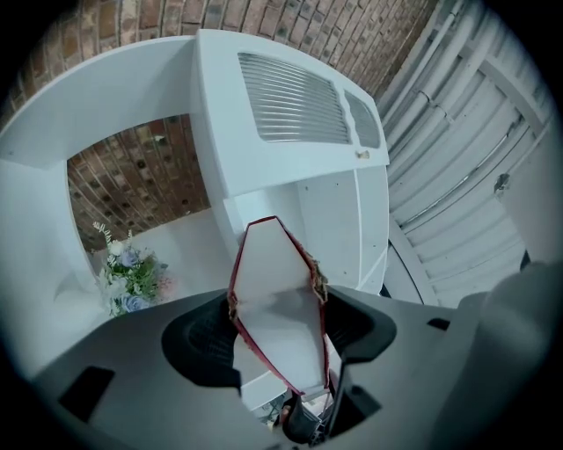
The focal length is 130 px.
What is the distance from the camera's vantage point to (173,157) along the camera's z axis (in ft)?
1.64

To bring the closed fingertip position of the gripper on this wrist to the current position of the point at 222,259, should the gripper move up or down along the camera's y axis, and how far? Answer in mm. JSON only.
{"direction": "down", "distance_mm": 165}

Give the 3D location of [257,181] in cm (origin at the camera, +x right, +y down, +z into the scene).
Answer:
(-3.1, -5.3, 16.0)

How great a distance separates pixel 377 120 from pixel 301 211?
53.3 centimetres

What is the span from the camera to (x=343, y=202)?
15.18 inches

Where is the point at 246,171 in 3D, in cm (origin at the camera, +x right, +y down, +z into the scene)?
(-4.2, -6.3, 15.2)

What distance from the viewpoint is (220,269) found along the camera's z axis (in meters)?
0.73

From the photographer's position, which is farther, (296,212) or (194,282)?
(194,282)

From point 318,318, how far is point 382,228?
71.9 centimetres

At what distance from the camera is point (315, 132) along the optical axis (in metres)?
0.22

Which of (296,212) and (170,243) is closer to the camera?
(296,212)

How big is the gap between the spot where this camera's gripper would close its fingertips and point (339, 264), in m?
0.44

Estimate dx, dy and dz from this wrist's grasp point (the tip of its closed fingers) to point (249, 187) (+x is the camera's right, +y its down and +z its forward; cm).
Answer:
(-4.7, -9.7, 4.5)

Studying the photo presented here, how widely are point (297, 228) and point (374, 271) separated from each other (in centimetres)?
57.0

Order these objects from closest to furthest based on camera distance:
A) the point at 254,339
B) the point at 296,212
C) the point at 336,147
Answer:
the point at 254,339 → the point at 336,147 → the point at 296,212

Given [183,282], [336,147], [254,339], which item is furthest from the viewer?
[183,282]

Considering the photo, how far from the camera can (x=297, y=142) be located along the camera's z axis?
19.0 cm

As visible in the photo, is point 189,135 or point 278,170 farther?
point 189,135

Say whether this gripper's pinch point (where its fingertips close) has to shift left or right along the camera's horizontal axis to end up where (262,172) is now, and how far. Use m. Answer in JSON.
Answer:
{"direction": "left", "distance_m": 0.033}

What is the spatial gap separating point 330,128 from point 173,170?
73.2 centimetres

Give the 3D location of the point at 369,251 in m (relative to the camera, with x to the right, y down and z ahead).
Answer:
(0.446, 0.142, 0.595)

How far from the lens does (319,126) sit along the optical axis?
22.8 centimetres

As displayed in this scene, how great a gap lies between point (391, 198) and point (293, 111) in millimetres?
1759

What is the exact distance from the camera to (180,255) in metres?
0.69

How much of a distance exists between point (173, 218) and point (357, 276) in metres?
1.14

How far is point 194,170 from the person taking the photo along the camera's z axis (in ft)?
2.05

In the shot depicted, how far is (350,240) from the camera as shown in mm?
410
